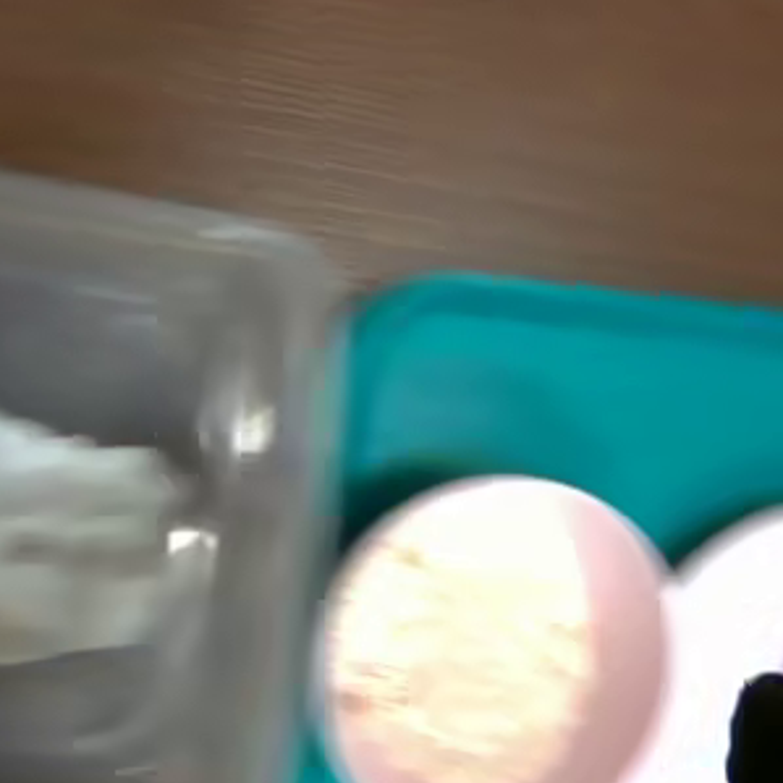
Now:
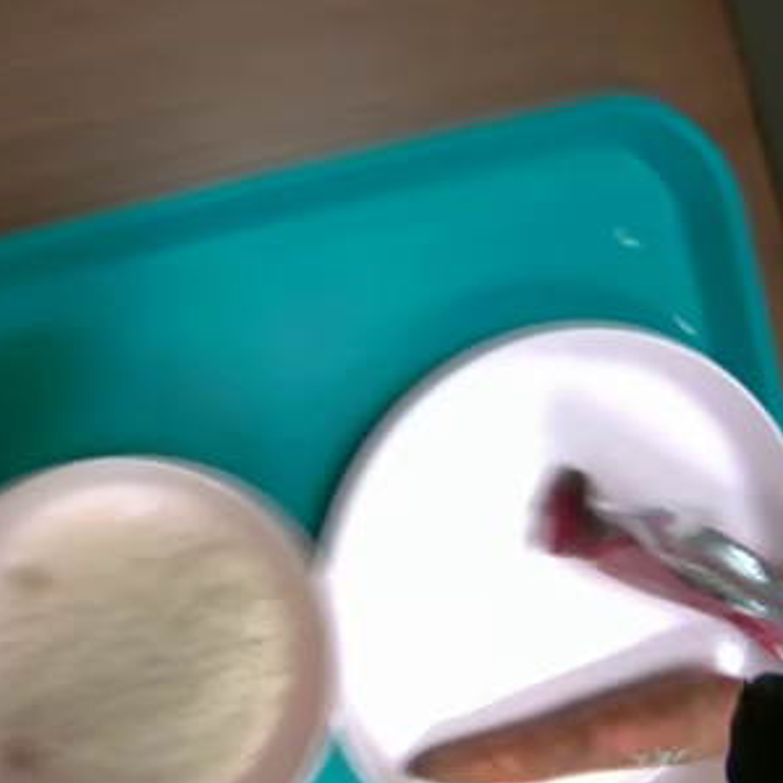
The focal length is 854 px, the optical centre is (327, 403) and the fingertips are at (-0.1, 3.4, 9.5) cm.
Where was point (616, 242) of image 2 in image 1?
out of view
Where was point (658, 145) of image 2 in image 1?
out of view
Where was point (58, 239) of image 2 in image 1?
[532, 293]
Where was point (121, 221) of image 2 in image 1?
[572, 295]
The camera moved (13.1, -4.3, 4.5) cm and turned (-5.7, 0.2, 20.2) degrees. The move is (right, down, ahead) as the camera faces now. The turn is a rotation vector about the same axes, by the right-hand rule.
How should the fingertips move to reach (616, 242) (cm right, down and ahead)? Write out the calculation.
Same point in image 1: out of view, so can't triangulate
Estimated depth ≈ 30.7 cm
Right of the camera = (x - centre x) · depth / focal length = (616 - 327) · 30.7 / 854 = 10.4 cm
Down from the camera = (y - centre y) · depth / focal length = (242 - 403) · 30.7 / 854 = -5.8 cm
From the fingertips = (right, down, depth) - fingertips = (10.4, -5.8, 30.7) - (-0.1, 3.4, 9.5) = (10.5, -9.2, 21.2) cm
Between the fingers? no
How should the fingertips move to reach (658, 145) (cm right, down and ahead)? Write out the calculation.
Same point in image 1: out of view, so can't triangulate
Estimated depth ≈ 29.8 cm
Right of the camera = (x - centre x) · depth / focal length = (658 - 327) · 29.8 / 854 = 11.6 cm
Down from the camera = (y - centre y) · depth / focal length = (145 - 403) · 29.8 / 854 = -9.0 cm
From the fingertips = (right, down, depth) - fingertips = (11.6, -9.0, 29.8) - (-0.1, 3.4, 9.5) = (11.7, -12.4, 20.3) cm
Between the fingers? no
